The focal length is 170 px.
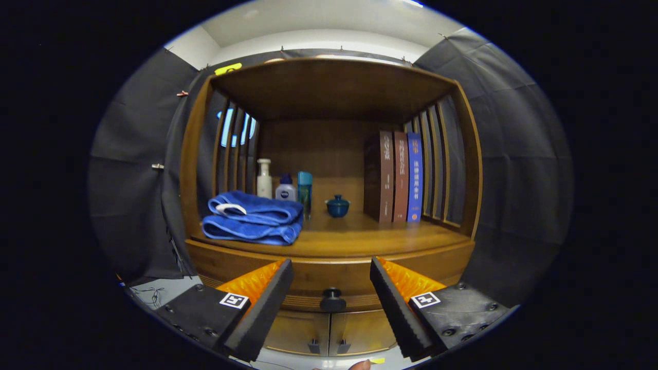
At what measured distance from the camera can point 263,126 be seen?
571 millimetres

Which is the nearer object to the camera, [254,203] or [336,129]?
[254,203]

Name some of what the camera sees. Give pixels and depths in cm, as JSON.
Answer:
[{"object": "small dark blue lidded pot", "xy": [337, 206], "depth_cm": 46.9}, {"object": "slim teal bottle", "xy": [305, 189], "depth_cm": 44.8}, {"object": "closed wooden drawer", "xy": [334, 277], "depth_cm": 21.8}, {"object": "white pump bottle", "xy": [264, 179], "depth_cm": 45.4}, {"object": "folded blue towel", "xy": [252, 218], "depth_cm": 27.0}]

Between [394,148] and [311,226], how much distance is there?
1.011 feet

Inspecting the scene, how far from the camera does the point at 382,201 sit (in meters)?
0.419

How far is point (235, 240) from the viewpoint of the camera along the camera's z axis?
25.9 cm

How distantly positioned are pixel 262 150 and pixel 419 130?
558 millimetres

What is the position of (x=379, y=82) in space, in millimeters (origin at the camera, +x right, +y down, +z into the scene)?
(106, -284, 296)

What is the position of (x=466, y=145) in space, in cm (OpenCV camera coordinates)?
(27.4, -10.9, 25.1)

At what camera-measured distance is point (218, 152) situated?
0.335 meters

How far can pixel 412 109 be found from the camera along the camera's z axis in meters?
0.417

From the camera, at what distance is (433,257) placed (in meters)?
0.216

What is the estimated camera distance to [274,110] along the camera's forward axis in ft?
1.510

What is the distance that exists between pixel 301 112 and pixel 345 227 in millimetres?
433

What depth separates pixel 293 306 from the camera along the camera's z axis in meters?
0.208

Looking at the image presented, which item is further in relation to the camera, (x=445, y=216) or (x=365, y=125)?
(x=365, y=125)

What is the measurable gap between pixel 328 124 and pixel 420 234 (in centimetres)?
50.9

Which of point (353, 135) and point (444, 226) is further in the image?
point (353, 135)
